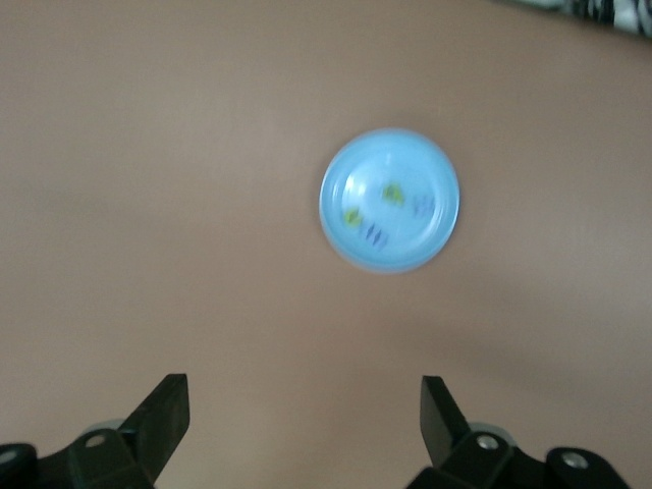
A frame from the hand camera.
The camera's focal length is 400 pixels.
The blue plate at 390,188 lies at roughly 59 cm from the camera.
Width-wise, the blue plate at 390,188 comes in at 20 cm.
